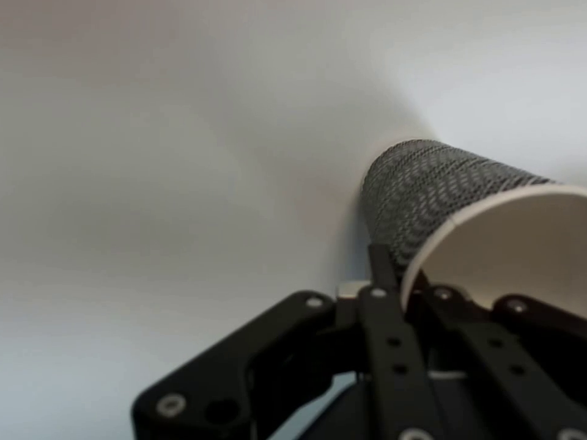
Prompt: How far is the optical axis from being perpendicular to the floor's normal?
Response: Around 68 degrees.

